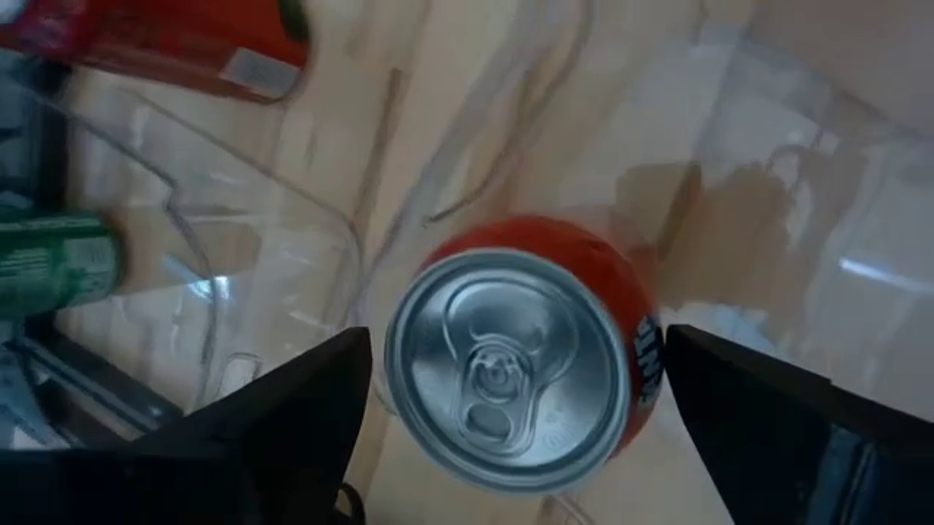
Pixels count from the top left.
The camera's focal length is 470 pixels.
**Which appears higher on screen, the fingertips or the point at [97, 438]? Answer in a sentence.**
The fingertips are higher in the photo.

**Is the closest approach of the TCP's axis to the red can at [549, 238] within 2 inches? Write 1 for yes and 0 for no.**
1

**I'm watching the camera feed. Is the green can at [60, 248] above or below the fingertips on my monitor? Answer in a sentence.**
In the picture, the green can at [60, 248] is above the fingertips.

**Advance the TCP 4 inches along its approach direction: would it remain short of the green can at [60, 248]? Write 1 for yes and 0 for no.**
1

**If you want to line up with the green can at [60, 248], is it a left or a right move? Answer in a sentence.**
The green can at [60, 248] is positioned to the gripper's left.

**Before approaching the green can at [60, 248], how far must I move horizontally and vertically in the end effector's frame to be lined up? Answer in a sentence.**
The alignment correction needed for the green can at [60, 248] in the end effector's frame is 10.3 inches to the left and 1.2 inches down.

